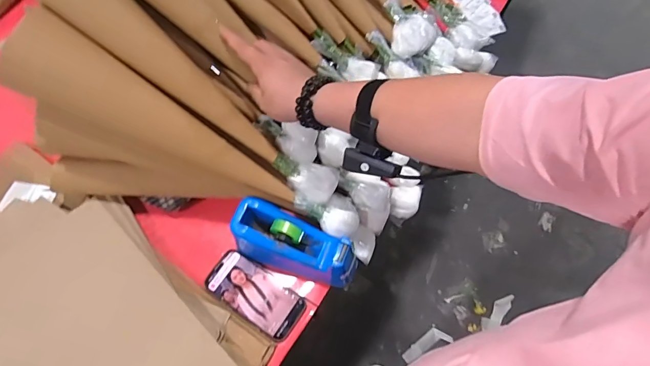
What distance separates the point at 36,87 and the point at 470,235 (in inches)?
58.53

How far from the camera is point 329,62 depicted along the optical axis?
709 mm

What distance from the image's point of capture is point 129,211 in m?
0.692

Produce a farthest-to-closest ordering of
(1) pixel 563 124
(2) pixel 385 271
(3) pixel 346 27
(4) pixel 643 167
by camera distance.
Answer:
1. (2) pixel 385 271
2. (3) pixel 346 27
3. (1) pixel 563 124
4. (4) pixel 643 167

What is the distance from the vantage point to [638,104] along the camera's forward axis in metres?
0.258

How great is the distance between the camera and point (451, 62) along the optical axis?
2.590ft

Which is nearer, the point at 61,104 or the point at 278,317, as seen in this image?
the point at 61,104

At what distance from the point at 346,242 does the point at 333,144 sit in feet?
0.528

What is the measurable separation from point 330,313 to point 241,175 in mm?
930

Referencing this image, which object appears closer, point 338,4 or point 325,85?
point 325,85

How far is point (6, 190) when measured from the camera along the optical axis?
0.722m

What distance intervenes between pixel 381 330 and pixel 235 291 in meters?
0.872

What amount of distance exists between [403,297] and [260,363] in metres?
0.928

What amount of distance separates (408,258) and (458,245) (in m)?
0.214

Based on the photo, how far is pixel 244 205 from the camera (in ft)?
2.043

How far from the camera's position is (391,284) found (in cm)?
146.4

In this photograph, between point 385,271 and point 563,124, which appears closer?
point 563,124

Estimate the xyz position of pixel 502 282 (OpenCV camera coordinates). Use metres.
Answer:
(0.646, 0.360, 1.459)

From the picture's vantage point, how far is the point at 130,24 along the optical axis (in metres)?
0.518

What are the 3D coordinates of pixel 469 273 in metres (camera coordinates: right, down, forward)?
(0.537, 0.338, 1.492)

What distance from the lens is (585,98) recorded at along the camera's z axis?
29.0 cm

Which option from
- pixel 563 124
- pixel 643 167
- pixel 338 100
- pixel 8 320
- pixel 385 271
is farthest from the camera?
pixel 385 271

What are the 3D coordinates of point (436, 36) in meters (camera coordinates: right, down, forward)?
(0.224, -0.294, 0.806)
